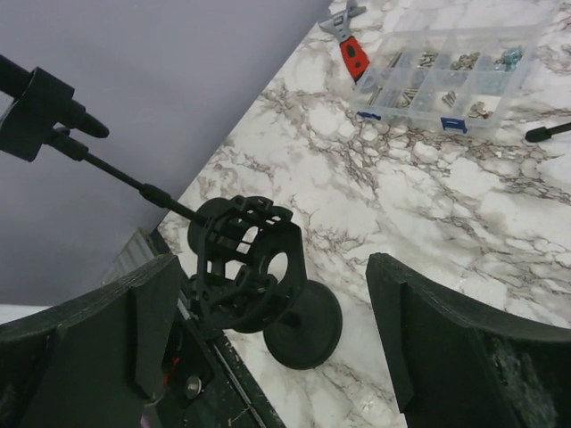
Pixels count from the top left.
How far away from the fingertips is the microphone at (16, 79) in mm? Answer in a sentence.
I'd put it at 371 mm.
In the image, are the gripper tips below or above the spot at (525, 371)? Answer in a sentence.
The gripper tips appear above the spot at (525, 371) in the image.
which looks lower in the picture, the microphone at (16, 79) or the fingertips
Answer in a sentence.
The fingertips are lower in the picture.
